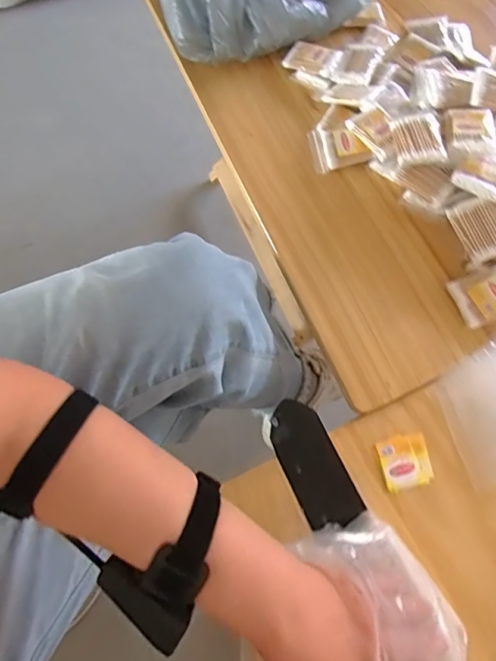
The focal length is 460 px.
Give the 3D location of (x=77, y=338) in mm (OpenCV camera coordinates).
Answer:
(-149, 1, 414)

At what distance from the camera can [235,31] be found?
0.59 meters

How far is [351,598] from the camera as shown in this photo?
40.9 cm

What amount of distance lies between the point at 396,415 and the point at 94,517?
1.138ft

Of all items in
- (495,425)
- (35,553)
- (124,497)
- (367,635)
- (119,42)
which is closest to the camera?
(124,497)

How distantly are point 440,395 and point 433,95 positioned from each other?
15.07 inches

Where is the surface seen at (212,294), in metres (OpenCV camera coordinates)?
(-0.034, -0.040, 0.446)

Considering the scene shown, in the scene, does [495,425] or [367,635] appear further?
[495,425]

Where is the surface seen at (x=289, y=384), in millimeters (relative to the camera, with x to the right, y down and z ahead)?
(56, 63, 682)

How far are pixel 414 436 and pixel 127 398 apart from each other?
1.028 feet

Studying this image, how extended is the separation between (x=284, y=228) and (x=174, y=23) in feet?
1.12

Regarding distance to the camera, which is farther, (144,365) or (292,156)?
(292,156)

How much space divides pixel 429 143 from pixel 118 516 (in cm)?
51.5

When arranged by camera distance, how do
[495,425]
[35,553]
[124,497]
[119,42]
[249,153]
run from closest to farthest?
[124,497] < [35,553] < [495,425] < [249,153] < [119,42]

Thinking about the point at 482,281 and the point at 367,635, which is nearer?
the point at 367,635

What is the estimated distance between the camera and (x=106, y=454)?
1.069 feet

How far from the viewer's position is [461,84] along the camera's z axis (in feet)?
1.91

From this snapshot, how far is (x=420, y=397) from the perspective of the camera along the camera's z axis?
56.4 cm

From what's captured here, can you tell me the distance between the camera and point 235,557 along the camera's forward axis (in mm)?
344

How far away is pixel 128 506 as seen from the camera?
1.092 ft

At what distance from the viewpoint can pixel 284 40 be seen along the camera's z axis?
0.61 m

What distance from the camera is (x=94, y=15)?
1177 millimetres

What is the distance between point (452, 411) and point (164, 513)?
361mm
